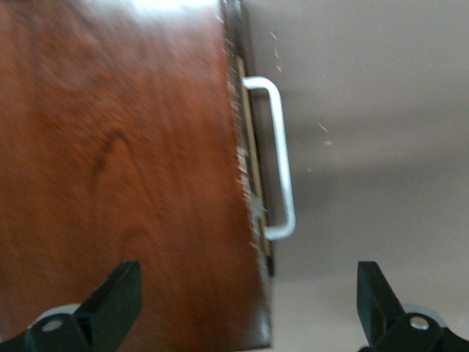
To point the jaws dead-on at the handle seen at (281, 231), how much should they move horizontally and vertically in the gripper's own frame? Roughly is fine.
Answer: right: 2 cm, down: 6 cm
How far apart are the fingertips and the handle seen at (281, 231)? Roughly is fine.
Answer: 23 cm
